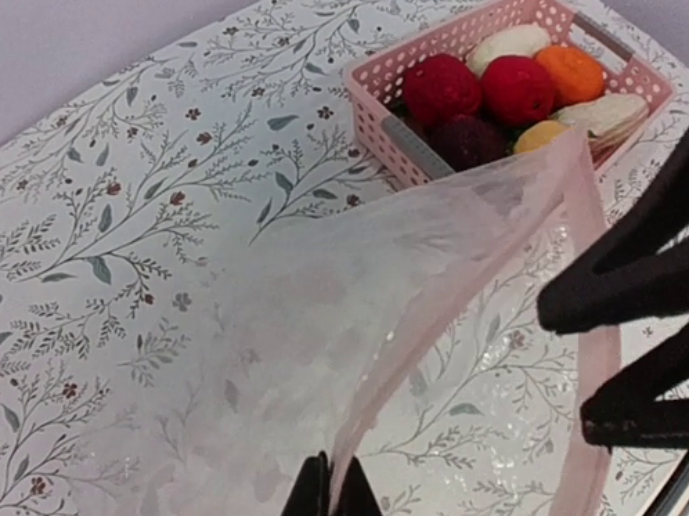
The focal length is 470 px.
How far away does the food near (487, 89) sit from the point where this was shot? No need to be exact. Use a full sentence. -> The distance from the camera to the food near (487, 89) comes out to 41 cm.
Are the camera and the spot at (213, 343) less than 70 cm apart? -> yes
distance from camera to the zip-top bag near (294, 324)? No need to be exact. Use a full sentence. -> The camera is separated from the zip-top bag near (294, 324) by 37 cm.
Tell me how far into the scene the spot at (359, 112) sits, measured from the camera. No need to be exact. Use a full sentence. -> The camera is separated from the spot at (359, 112) by 41 cm.
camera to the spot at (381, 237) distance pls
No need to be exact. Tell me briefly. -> The spot at (381, 237) is at a depth of 40 cm.
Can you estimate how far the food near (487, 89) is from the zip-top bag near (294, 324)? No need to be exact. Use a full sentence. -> From the zip-top bag near (294, 324) to the food near (487, 89) it is 28 cm.
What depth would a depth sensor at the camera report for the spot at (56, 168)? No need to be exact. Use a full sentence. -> In camera coordinates, the spot at (56, 168) has a depth of 45 cm.
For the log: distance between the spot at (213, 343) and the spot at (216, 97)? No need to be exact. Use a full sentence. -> distance from the spot at (213, 343) to the spot at (216, 97) is roughly 27 cm
